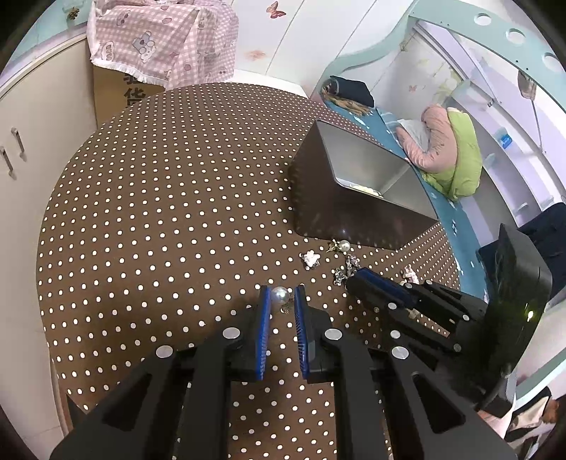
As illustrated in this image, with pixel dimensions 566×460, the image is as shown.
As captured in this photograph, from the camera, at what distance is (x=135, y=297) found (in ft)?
0.392

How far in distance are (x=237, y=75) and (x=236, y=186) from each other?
1.325 meters

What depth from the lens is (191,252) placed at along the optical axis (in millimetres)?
153

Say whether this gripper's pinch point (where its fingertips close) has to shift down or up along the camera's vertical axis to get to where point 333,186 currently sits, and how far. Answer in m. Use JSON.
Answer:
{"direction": "up", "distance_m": 0.071}

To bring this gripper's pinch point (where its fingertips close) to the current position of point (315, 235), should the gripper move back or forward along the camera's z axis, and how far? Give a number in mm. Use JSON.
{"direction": "forward", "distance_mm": 68}

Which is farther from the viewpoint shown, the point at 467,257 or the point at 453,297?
the point at 467,257

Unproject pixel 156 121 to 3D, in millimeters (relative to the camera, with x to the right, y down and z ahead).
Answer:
(-156, -142, 206)

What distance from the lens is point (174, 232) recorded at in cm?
15.5

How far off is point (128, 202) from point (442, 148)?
1548mm

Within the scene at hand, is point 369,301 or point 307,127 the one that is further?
point 307,127

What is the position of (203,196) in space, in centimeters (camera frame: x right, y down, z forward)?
(-7.1, -3.6, 18.0)

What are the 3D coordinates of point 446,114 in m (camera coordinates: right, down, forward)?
(1.128, -0.853, 1.019)

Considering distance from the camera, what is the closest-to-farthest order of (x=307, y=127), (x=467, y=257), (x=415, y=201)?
(x=415, y=201), (x=307, y=127), (x=467, y=257)

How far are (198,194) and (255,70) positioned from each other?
4.907 ft

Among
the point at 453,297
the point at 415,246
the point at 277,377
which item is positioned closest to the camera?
the point at 277,377

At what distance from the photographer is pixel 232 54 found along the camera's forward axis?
89.8cm

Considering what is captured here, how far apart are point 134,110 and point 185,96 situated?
8.3 centimetres

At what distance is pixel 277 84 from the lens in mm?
1185

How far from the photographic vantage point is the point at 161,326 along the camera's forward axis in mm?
118

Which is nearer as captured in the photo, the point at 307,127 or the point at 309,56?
the point at 307,127

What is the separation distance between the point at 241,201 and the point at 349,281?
0.392ft

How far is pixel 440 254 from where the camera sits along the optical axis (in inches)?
11.44

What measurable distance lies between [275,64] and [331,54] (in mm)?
405

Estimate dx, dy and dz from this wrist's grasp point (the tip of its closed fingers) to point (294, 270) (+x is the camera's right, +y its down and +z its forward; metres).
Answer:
(0.009, -0.008, 0.049)

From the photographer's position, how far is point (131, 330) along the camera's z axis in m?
0.108

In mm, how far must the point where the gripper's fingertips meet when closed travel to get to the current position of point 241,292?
39

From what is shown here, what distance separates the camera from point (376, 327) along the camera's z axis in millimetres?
180
